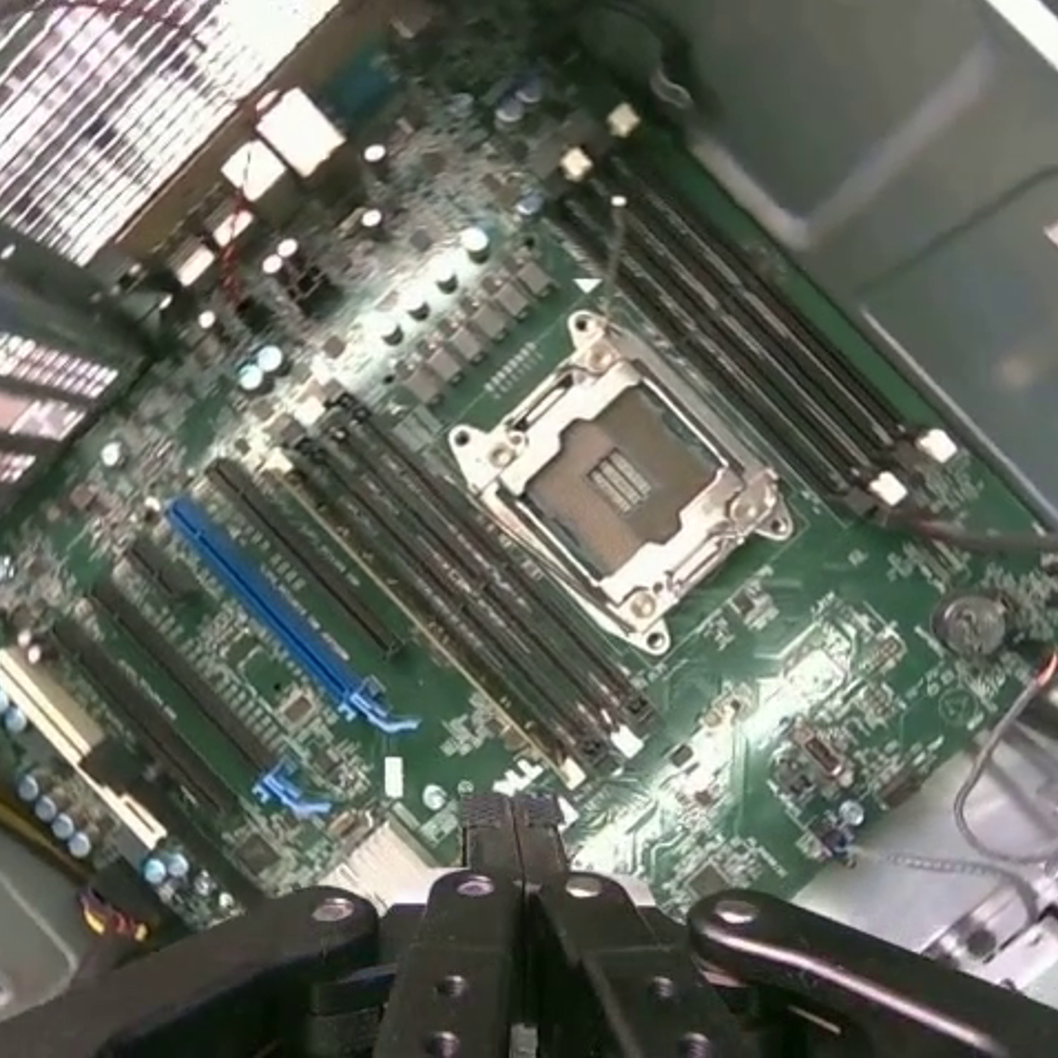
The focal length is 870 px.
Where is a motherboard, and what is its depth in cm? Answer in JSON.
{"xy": [512, 476], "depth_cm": 29.3}
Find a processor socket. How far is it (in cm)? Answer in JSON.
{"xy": [616, 470], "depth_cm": 29.4}
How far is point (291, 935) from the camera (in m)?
0.092
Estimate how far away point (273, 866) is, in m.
0.309
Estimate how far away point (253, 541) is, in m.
0.306
